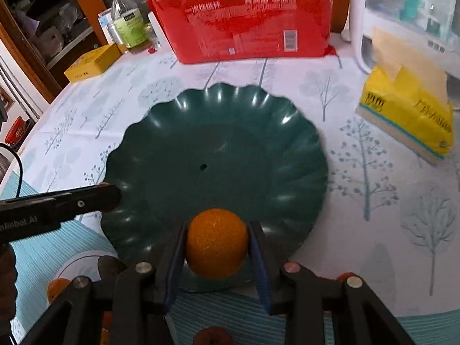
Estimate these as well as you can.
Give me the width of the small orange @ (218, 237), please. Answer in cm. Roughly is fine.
About 3 cm.
